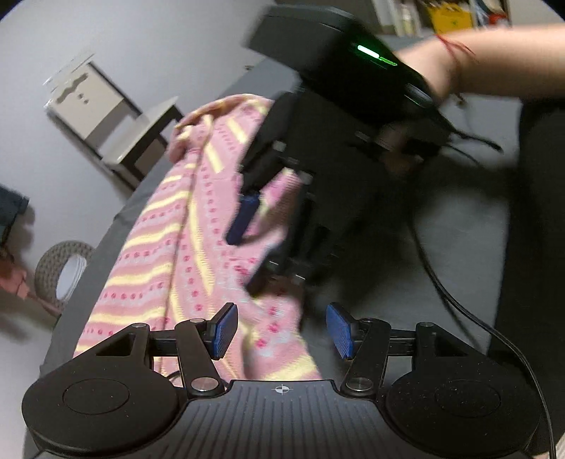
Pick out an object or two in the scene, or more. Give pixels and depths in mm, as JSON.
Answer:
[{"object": "sweater", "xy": [159, 247], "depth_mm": 329}, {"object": "small side table", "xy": [141, 138], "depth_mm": 1063}]

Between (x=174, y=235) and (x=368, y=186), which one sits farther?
(x=174, y=235)

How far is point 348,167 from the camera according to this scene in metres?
0.159

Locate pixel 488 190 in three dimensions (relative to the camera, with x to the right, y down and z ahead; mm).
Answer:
(211, -54, 207)

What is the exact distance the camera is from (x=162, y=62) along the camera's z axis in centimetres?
137.2

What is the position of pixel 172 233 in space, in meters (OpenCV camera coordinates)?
(-0.139, -0.013, 0.330)

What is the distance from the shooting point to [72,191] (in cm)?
122.6

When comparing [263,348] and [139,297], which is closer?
[263,348]

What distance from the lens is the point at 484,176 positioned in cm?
21.5

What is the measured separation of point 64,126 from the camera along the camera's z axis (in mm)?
1049

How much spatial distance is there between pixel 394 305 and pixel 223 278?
0.540ft

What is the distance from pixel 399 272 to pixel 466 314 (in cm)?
6.9

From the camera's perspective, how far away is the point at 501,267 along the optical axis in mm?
169

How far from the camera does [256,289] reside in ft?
0.755

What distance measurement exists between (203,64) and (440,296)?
208.3 centimetres

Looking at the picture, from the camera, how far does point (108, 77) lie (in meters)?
1.145

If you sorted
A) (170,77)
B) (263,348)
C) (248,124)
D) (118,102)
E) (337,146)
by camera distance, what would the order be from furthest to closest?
1. (170,77)
2. (118,102)
3. (248,124)
4. (263,348)
5. (337,146)

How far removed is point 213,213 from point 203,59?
1883mm
